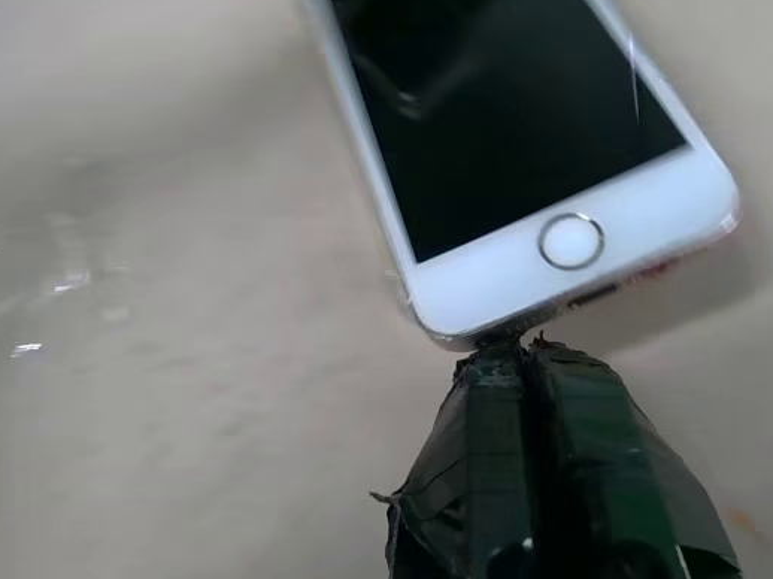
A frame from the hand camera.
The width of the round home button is 1.1 cm.
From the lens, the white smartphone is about 10.6 cm away.
